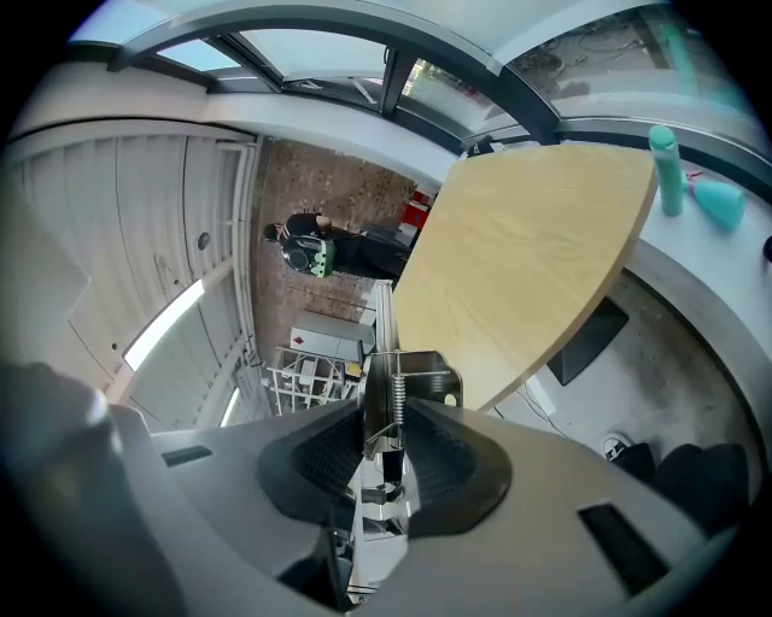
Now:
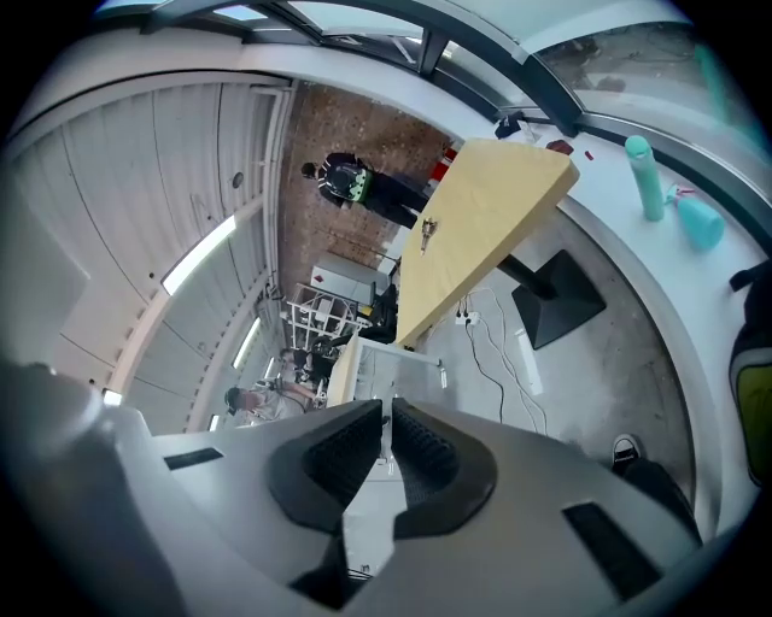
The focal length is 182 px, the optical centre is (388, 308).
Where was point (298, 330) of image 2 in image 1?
[282, 397]
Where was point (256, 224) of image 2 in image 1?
[227, 287]
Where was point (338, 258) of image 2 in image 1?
[317, 316]
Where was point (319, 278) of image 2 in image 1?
[298, 340]
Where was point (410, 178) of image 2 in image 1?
[380, 227]
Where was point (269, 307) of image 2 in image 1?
[249, 375]
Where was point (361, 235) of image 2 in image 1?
[338, 290]
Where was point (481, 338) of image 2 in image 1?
hidden
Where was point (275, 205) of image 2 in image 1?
[246, 266]
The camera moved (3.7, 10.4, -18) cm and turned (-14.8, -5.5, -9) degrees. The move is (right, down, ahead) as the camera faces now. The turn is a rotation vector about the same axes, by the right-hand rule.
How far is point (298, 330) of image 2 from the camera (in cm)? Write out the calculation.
Same point in image 1: (282, 397)
Lens distortion: too large to triangulate
Depth ~ 526.7 cm
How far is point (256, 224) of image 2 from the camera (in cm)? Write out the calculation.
Same point in image 1: (227, 287)
Lens distortion: too large to triangulate
Depth ~ 288.3 cm
